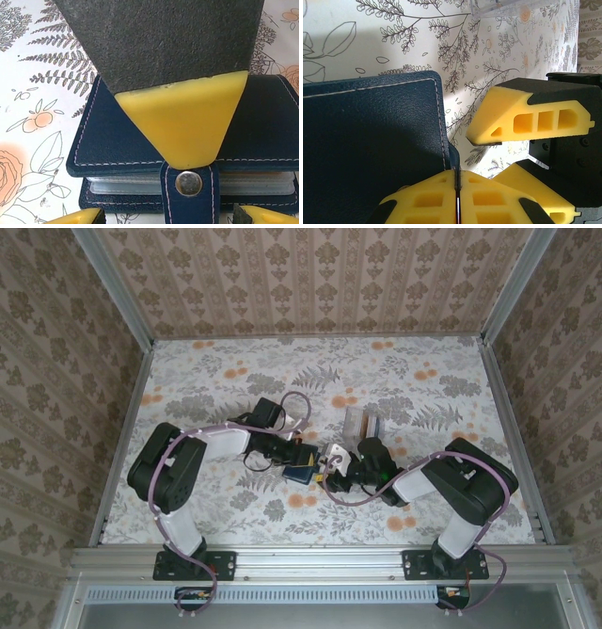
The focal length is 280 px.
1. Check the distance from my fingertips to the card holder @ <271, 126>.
approx 58 millimeters
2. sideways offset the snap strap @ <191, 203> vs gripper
Probably 8 millimeters to the right.
